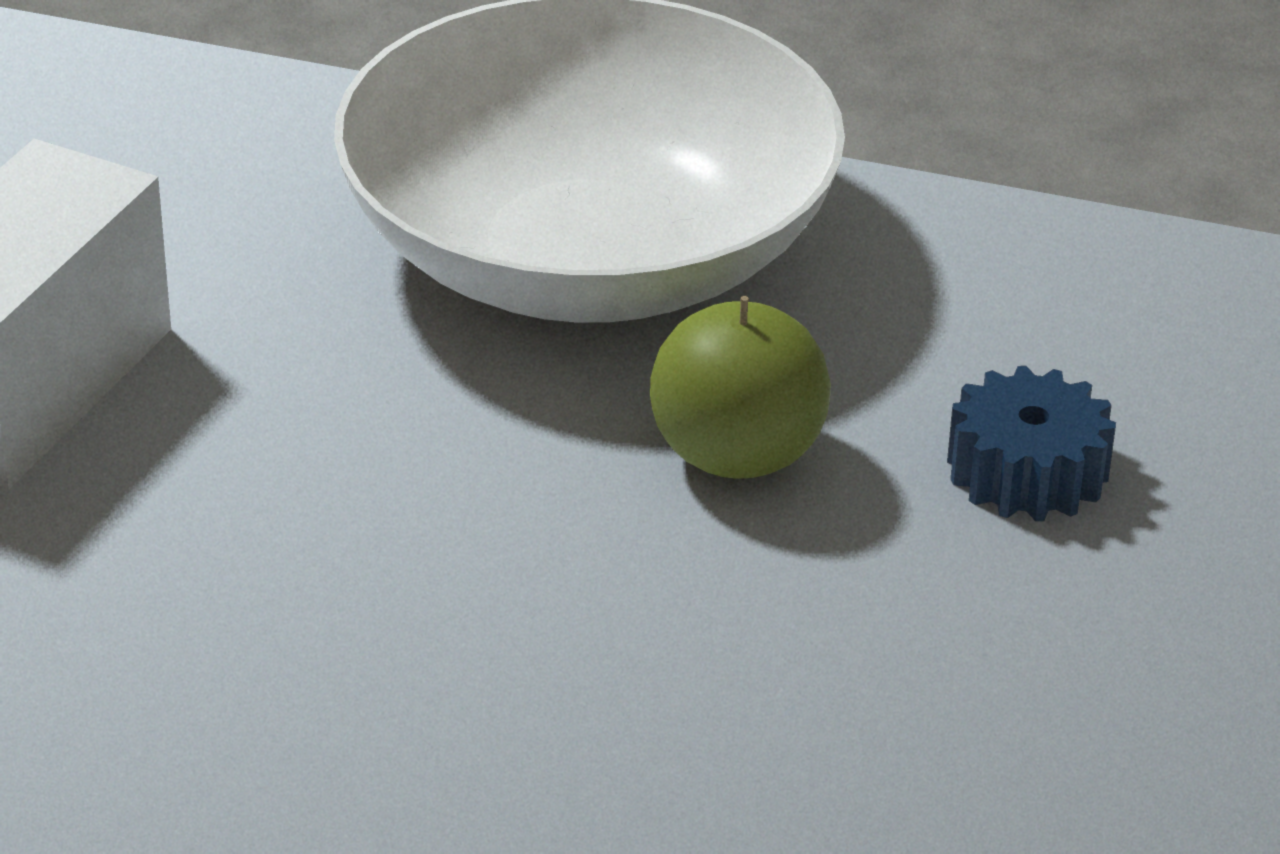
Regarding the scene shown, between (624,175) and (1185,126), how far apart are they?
1.236m

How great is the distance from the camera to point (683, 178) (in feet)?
4.122

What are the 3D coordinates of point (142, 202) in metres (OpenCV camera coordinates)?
(-0.169, -0.076, 1.141)

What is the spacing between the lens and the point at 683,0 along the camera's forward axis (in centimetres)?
254.7

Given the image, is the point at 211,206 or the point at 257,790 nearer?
the point at 257,790

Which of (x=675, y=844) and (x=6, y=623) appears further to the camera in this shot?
(x=6, y=623)

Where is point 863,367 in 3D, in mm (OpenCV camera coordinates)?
(78, -21, 1176)

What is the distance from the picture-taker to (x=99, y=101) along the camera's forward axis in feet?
4.268

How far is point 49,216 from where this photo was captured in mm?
1126

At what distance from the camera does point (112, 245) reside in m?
1.131

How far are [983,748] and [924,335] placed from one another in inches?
8.30

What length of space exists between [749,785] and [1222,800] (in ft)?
0.468

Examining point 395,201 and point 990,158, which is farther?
point 990,158

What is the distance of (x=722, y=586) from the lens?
1083 millimetres

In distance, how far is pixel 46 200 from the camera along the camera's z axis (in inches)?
44.63

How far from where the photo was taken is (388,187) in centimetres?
121.8

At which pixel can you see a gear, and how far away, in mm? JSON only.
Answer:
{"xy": [1031, 443], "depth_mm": 1107}

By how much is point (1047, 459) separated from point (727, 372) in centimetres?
10.9
